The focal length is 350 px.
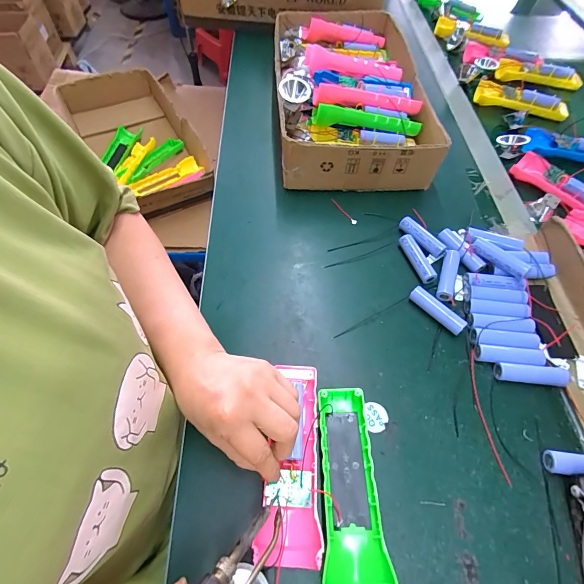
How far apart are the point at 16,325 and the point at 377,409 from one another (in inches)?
11.49

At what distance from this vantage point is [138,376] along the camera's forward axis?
21.7cm

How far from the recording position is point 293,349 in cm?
37.0

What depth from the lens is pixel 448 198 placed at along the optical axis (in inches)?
19.64

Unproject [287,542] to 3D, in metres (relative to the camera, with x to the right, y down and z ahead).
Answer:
(-0.003, 0.200, 0.276)

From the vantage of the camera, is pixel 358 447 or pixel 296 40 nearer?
pixel 358 447

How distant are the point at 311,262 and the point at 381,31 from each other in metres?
0.530

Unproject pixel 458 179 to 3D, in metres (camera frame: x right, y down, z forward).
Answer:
(0.250, -0.169, 0.519)

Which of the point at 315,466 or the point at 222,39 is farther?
the point at 222,39

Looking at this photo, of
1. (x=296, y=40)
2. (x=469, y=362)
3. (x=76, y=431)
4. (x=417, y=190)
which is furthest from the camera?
(x=296, y=40)

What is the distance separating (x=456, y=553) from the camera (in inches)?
10.96

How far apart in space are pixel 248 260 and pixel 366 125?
0.874 feet

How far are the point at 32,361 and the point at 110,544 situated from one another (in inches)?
5.21

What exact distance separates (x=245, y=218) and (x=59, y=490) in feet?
1.171

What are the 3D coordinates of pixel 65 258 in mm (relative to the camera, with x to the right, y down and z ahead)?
(-129, -19, 197)

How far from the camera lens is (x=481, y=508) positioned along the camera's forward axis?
0.294 m

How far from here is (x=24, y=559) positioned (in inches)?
6.10

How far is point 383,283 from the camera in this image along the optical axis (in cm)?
41.4

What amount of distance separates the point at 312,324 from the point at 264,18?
68.9cm

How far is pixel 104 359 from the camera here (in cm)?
19.3

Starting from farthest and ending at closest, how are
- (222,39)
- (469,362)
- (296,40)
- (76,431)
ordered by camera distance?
1. (222,39)
2. (296,40)
3. (469,362)
4. (76,431)

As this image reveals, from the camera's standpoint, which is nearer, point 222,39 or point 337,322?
point 337,322

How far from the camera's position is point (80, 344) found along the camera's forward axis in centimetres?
18.3
